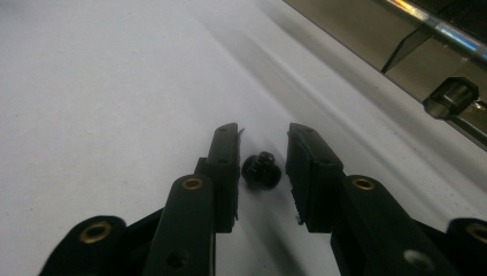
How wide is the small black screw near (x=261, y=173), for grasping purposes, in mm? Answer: 14
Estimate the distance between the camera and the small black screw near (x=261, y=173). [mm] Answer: 105
